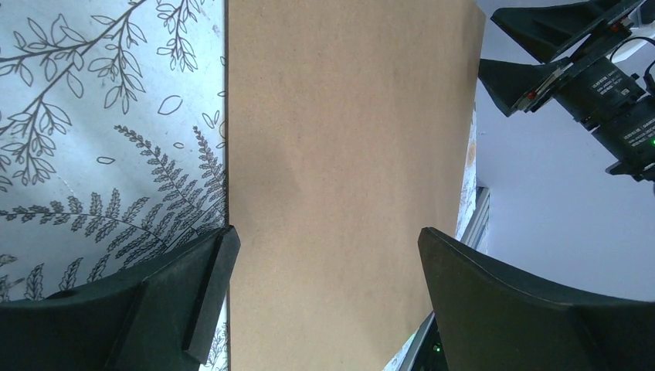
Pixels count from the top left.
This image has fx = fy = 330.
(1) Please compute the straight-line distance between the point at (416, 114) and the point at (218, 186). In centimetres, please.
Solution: approx. 20.3 centimetres
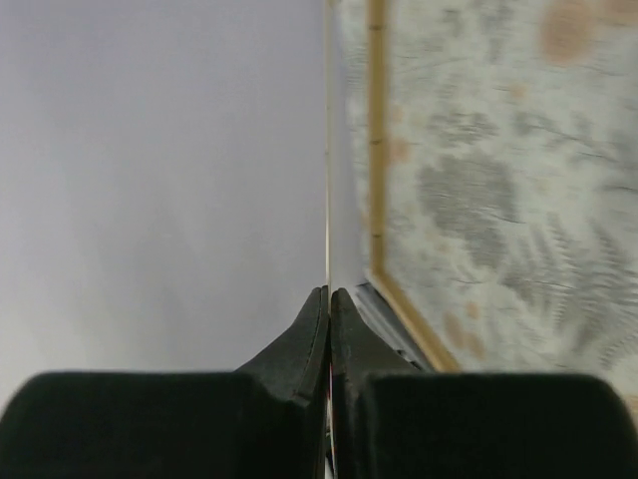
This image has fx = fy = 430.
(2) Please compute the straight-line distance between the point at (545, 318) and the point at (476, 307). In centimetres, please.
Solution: approx. 9.1 centimetres
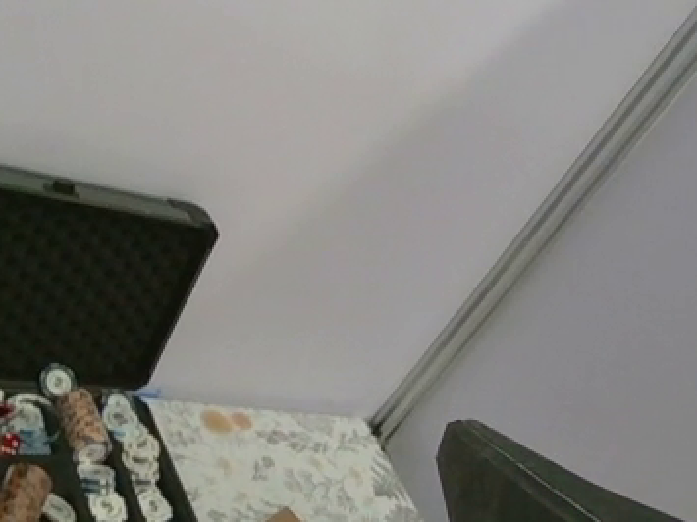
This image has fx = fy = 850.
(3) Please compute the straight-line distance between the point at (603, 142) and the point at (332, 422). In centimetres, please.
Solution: approx. 47.2 centimetres
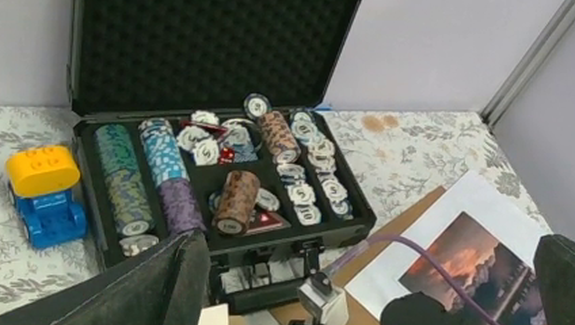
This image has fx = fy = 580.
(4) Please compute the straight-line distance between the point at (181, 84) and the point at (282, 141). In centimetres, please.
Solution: approx. 14.6 centimetres
